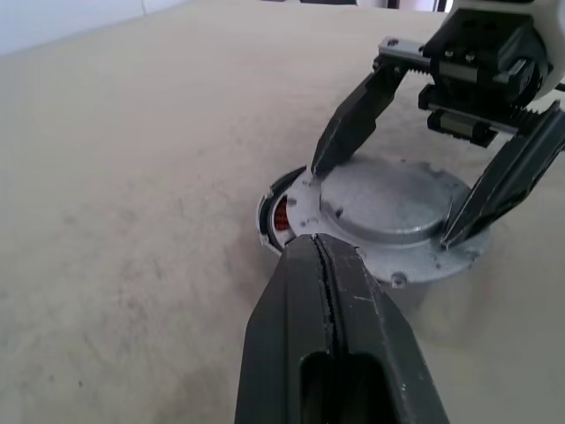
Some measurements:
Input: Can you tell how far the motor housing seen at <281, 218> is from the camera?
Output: 0.168 m
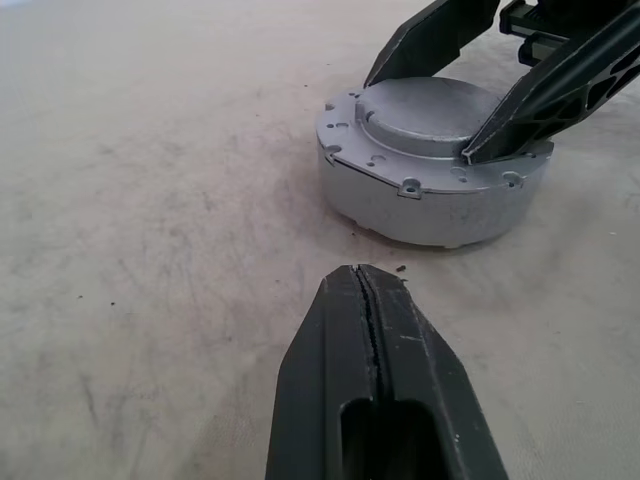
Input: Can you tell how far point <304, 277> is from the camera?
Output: 0.130 m
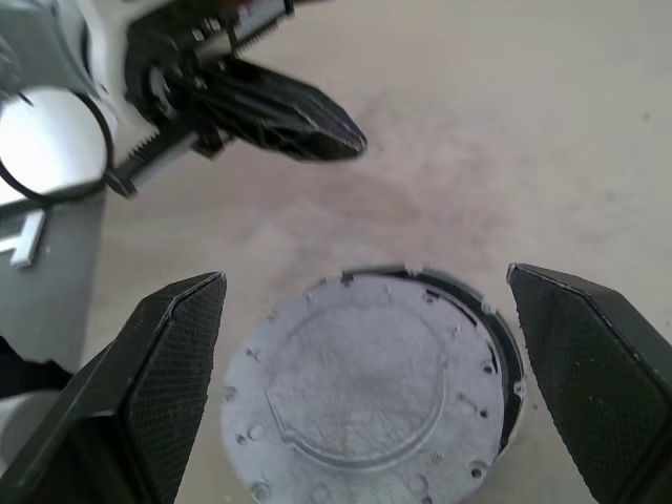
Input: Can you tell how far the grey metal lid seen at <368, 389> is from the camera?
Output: 0.132 m
